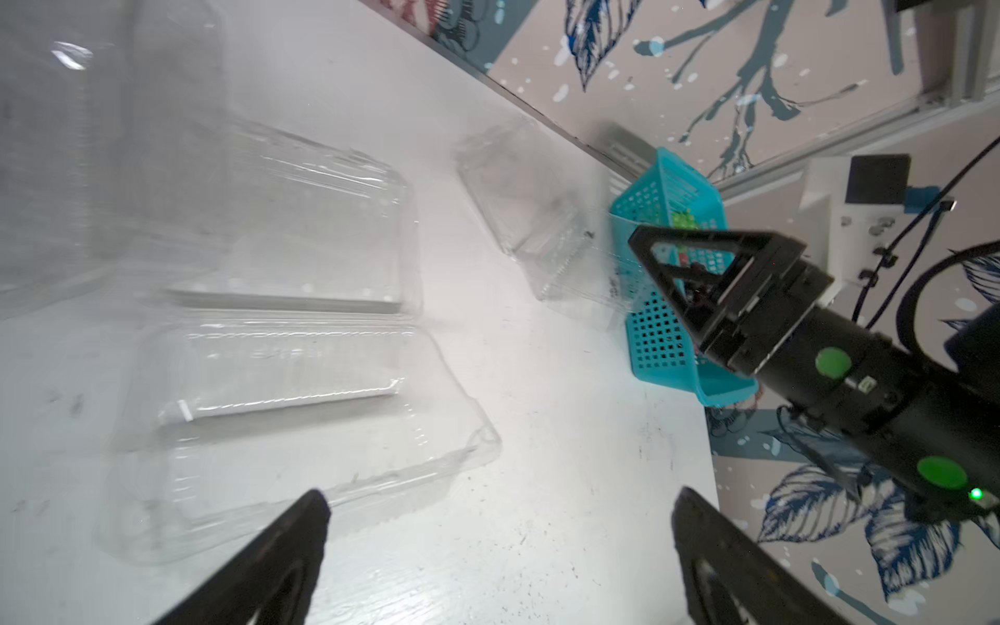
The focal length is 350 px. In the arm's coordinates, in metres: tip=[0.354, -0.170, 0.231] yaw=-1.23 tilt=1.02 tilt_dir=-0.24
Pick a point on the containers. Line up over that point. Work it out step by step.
Containers: at (281, 379)
Where the gripper would land: (296, 459)
Error right in the image ~ -0.017 m
Error up in the image ~ 0.050 m
Image right, in the arm's axes = (cos(yaw), sin(yaw)) = (cos(-1.23), sin(-1.23)) = (0.334, -0.942)
Image up, in the arm's axes = (-sin(yaw), cos(yaw)) = (0.942, 0.334)
Move = error right * image right + error up * image up = -0.017 * (0.334, -0.942) + 0.050 * (0.942, 0.334) = (0.041, 0.033) m
New position = tip + move = (0.354, -0.170) + (0.041, 0.033) = (0.395, -0.137) m
Length of the move = sqrt(0.041**2 + 0.033**2) = 0.053 m
Lined up already (within 0.02 m)? 0.053 >= 0.02, so no
